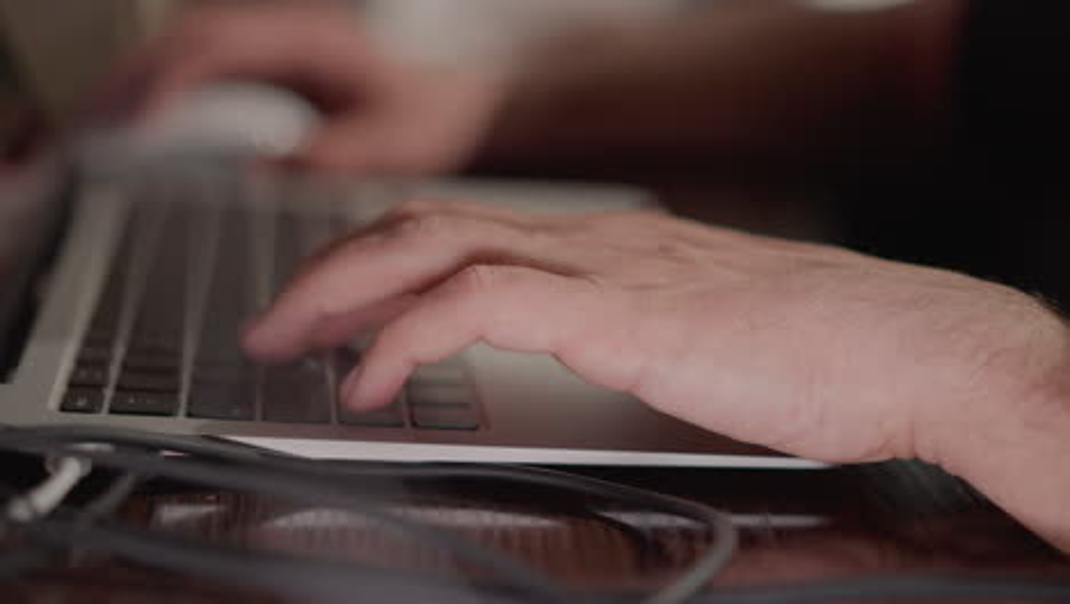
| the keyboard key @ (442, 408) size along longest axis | 0.7 inches |
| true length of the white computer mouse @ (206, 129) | 4.1 inches |
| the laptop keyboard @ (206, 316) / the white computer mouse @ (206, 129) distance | 9.9 inches |
